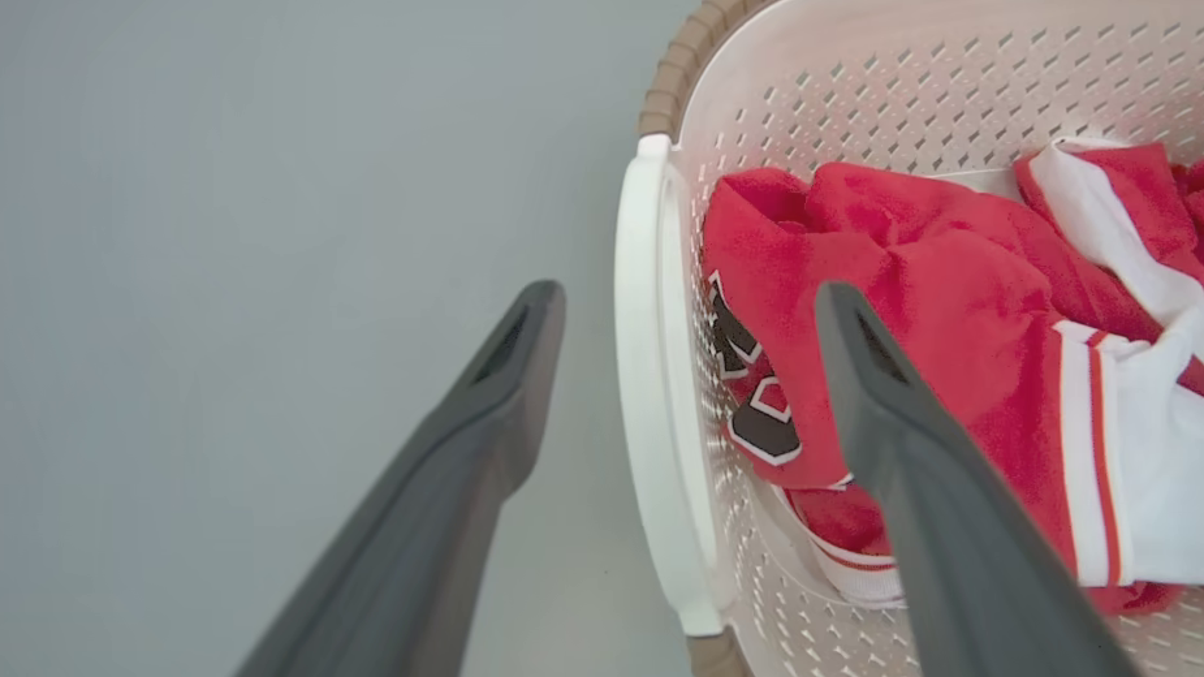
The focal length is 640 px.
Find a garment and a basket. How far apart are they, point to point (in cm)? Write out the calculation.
Garment: pixel (1049, 340), depth ≈ 20.6 cm
Basket: pixel (950, 37), depth ≈ 20.4 cm
Gap across the image ≈ 10.5 cm
Depth gap = 20.6 - 20.4 = 0.2 cm
Total distance = √(gap across the image² + depth gap²) = √(10.5² + 0.2²) = 10.5 cm
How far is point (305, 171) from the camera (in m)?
0.314
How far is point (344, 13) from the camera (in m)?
0.337
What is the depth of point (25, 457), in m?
0.282
